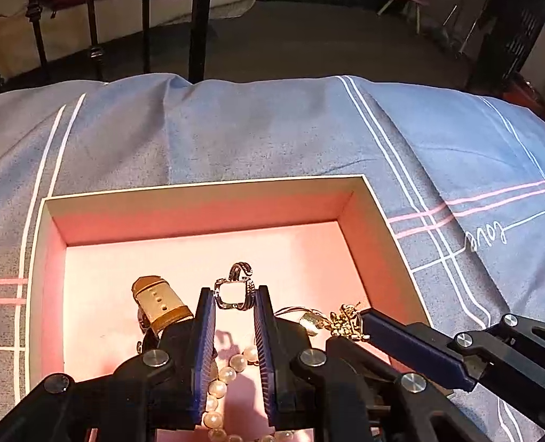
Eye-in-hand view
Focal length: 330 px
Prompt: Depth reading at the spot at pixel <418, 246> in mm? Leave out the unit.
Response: 245

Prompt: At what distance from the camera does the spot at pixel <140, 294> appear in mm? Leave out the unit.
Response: 134

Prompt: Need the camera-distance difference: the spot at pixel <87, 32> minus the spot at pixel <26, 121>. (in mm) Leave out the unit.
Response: 582

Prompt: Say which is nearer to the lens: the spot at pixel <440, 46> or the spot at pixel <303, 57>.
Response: spot at pixel <303, 57>

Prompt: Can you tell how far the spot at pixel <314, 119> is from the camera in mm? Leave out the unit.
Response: 300

